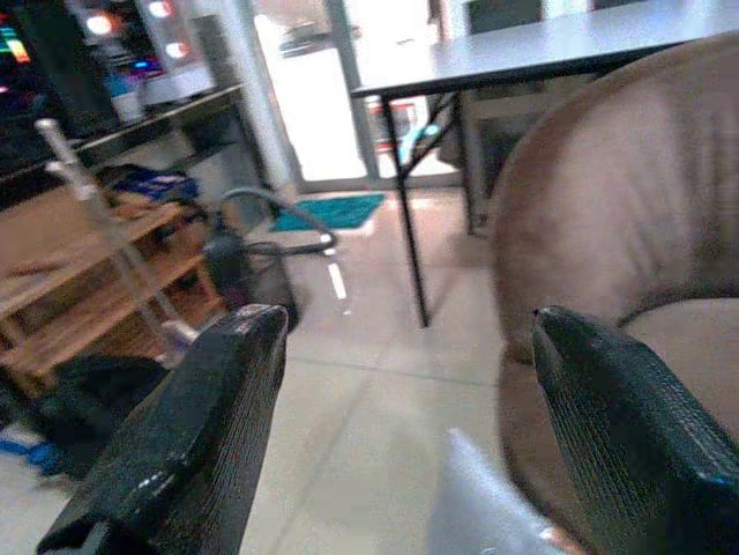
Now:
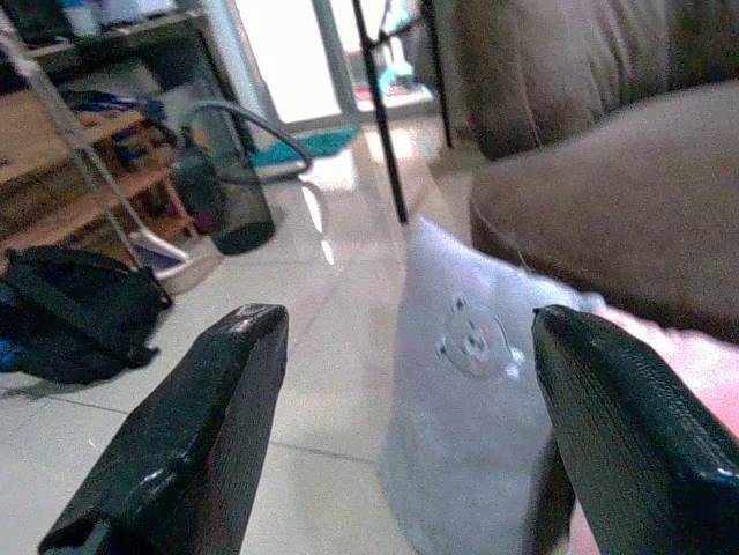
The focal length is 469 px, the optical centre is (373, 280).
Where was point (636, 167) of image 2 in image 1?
hidden
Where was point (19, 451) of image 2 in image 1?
out of view
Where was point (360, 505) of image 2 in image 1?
out of view
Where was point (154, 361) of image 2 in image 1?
hidden
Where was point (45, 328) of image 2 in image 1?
[87, 438]
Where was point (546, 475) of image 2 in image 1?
out of view
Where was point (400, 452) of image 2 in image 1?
out of view
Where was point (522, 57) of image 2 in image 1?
[554, 298]
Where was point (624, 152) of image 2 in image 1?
hidden
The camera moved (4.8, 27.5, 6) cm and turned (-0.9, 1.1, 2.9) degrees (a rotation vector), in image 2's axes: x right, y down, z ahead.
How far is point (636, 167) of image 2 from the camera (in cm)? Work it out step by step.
Match in image 1: hidden, so can't triangulate
Estimated depth ≈ 47.9 cm
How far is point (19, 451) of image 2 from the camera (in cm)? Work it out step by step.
Match in image 1: out of view, so can't triangulate
Estimated depth ≈ 94.6 cm
